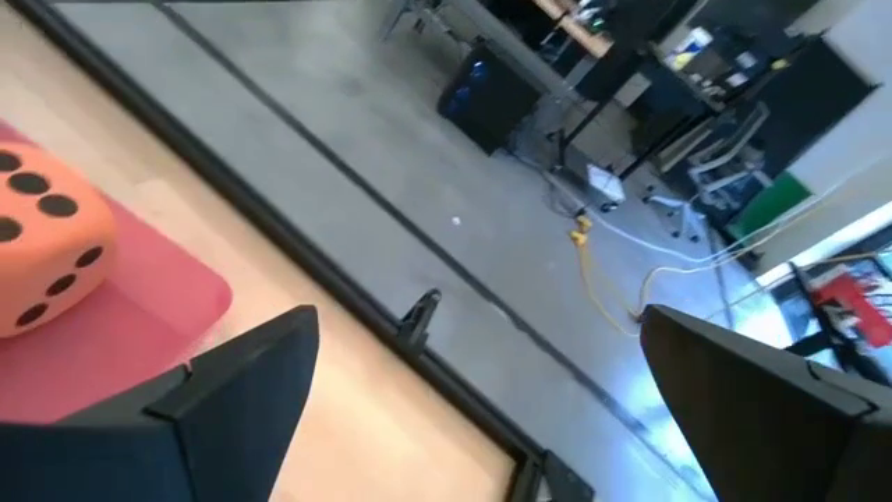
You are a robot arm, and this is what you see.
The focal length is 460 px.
Before approaching the pink tray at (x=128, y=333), the arm must first move 21.9 cm left and 10.1 cm down.
The pink tray lies ahead of the gripper tips, along the gripper axis, by 16.3 cm.
Relative to my fingers, the big orange dice is on my left.
The big orange dice lies ahead of the gripper tips, along the gripper axis, by 13.2 cm.
